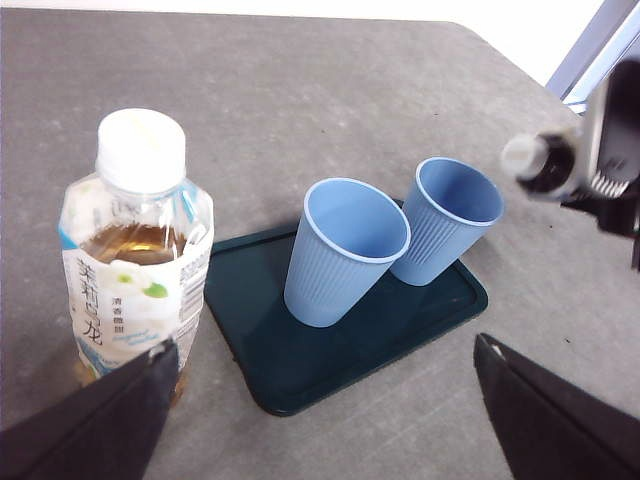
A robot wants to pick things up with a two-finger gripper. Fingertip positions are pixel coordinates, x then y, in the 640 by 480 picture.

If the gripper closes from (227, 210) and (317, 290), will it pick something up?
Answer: No

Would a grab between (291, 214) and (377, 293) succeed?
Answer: Yes

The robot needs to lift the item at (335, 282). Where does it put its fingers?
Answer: [[296, 209], [369, 294]]

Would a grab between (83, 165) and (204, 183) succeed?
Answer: Yes

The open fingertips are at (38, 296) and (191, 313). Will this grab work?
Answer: No

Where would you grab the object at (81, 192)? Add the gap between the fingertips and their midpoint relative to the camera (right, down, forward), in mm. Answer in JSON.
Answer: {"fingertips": [[76, 143], [233, 225]], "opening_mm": 75, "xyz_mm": [-73, -24, 192]}

